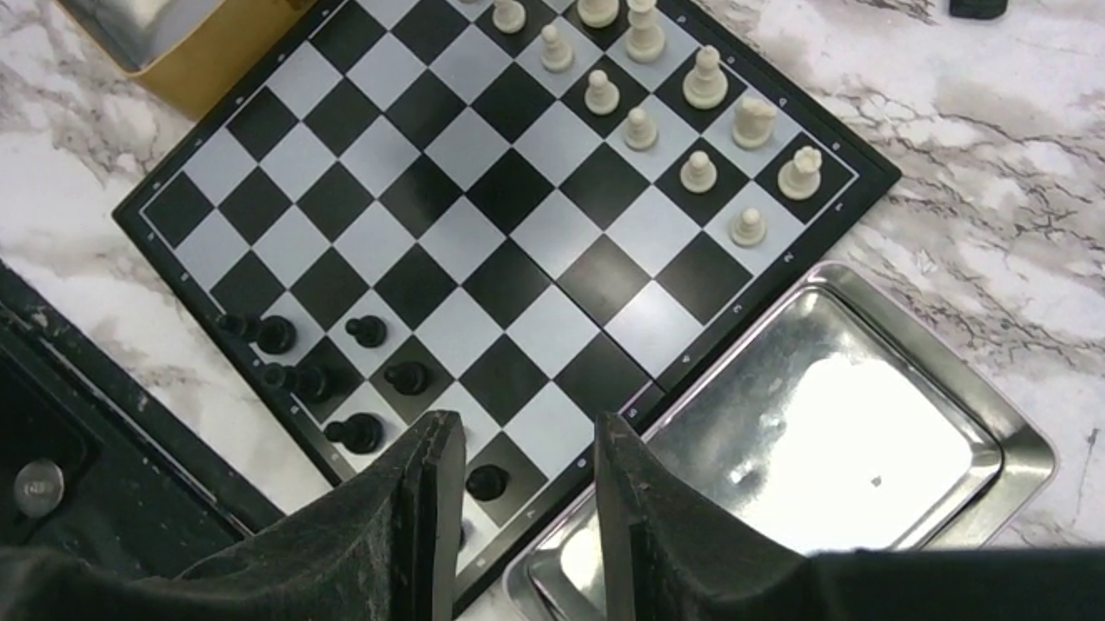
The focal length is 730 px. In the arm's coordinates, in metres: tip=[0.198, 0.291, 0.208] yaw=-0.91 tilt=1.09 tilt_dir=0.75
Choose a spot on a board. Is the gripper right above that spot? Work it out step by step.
Board: pixel (403, 186)
Going straight down, the gripper lands at: (615, 462)
Error right in the image ≈ -0.098 m
Error up in the image ≈ 0.135 m
Image right, in the arm's axes = (cos(yaw), sin(yaw)) = (cos(-0.91), sin(-0.91)) = (0.614, -0.790)
Image up, in the arm's axes = (-sin(yaw), cos(yaw)) = (0.790, 0.614)
Move = error right · image right + error up · image up = -0.098 · (0.614, -0.790) + 0.135 · (0.790, 0.614) = (0.046, 0.160) m
Target = tip + move = (0.198, 0.291) + (0.046, 0.160) = (0.244, 0.451) m
Distance to move = √(0.046² + 0.160²) = 0.166 m
Lined up (within 0.02 m)? 0.166 ≥ 0.02, so no
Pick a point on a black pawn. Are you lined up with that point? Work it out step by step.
Black pawn: pixel (358, 431)
Going straight down, the gripper lands at: (615, 462)
Error right in the image ≈ -0.113 m
Error up in the image ≈ 0.014 m
Image right, in the arm's axes = (cos(yaw), sin(yaw)) = (cos(-0.91), sin(-0.91)) = (0.614, -0.790)
Image up, in the arm's axes = (-sin(yaw), cos(yaw)) = (0.790, 0.614)
Move = error right · image right + error up · image up = -0.113 · (0.614, -0.790) + 0.014 · (0.790, 0.614) = (-0.058, 0.098) m
Target = tip + move = (0.198, 0.291) + (-0.058, 0.098) = (0.140, 0.389) m
Distance to move = √((-0.058)² + 0.098²) = 0.114 m
Lined up (within 0.02 m)? 0.114 ≥ 0.02, so no
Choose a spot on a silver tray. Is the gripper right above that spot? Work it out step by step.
Silver tray: pixel (840, 431)
Going straight down, the gripper lands at: (615, 462)
Error right in the image ≈ 0.099 m
Error up in the image ≈ 0.012 m
Image right, in the arm's axes = (cos(yaw), sin(yaw)) = (cos(-0.91), sin(-0.91)) = (0.614, -0.790)
Image up, in the arm's axes = (-sin(yaw), cos(yaw)) = (0.790, 0.614)
Move = error right · image right + error up · image up = 0.099 · (0.614, -0.790) + 0.012 · (0.790, 0.614) = (0.070, -0.071) m
Target = tip + move = (0.198, 0.291) + (0.070, -0.071) = (0.268, 0.220) m
Distance to move = √(0.070² + (-0.071)²) = 0.100 m
Lined up (within 0.02 m)? 0.100 ≥ 0.02, so no
